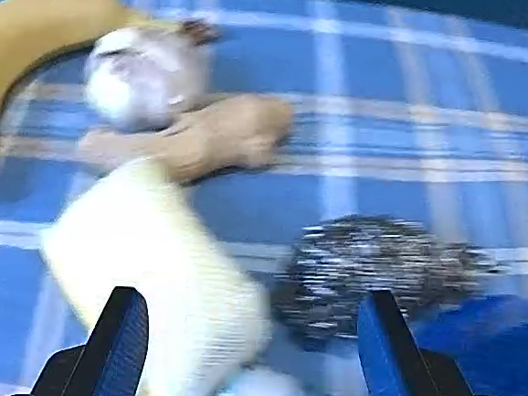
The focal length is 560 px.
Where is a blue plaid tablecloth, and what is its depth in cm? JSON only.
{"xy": [453, 116], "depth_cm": 27.7}
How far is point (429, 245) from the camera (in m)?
0.186
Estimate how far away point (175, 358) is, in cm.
16.3
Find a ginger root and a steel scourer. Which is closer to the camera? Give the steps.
Ginger root: pixel (216, 138), depth ≈ 22.8 cm
Steel scourer: pixel (381, 272), depth ≈ 16.8 cm
Depths: 16.8 < 22.8
Closer: steel scourer
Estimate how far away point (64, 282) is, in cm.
19.0
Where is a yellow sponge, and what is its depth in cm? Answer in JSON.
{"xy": [161, 272], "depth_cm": 17.7}
